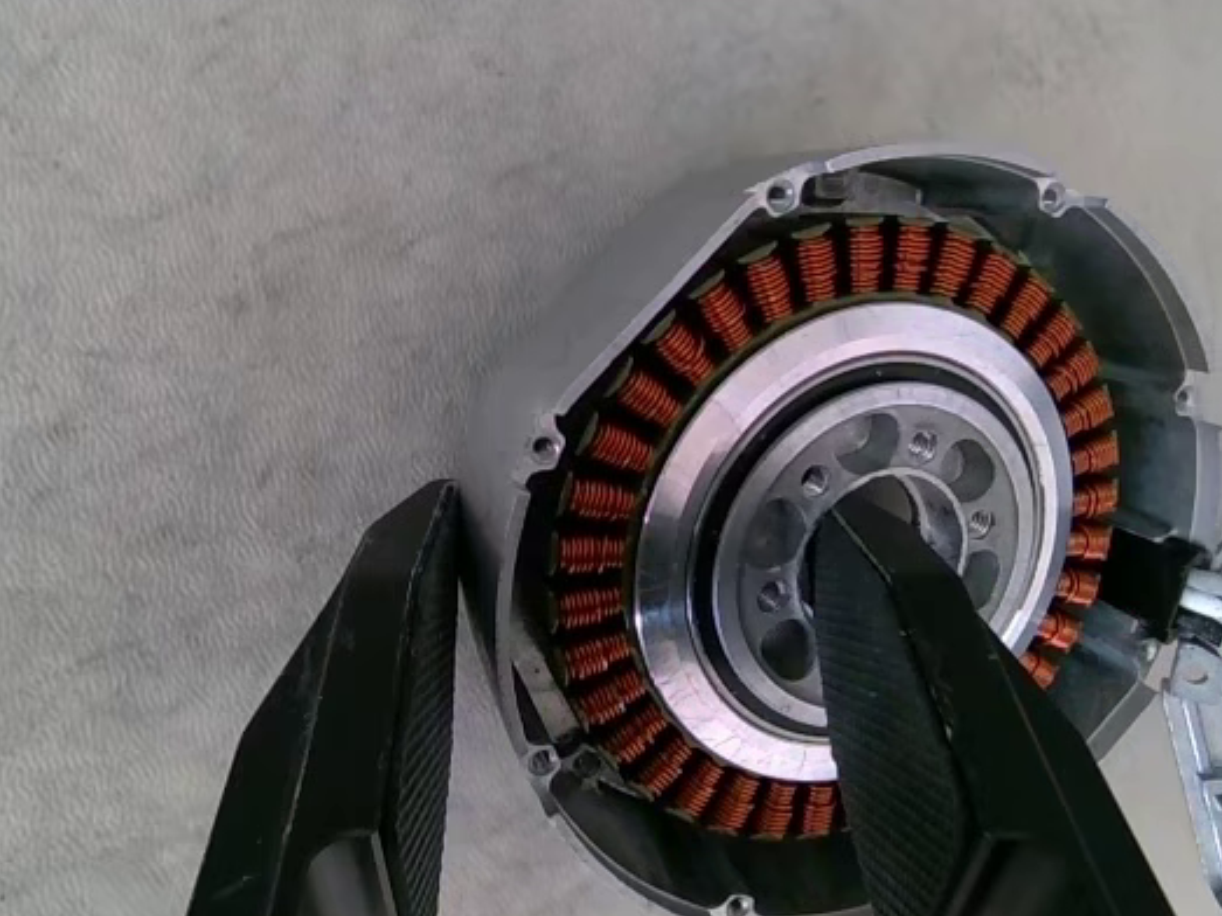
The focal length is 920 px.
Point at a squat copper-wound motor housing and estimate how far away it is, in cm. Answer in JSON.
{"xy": [933, 330], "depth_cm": 9.7}
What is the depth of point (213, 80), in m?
0.102
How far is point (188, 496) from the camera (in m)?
0.102
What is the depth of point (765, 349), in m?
0.092
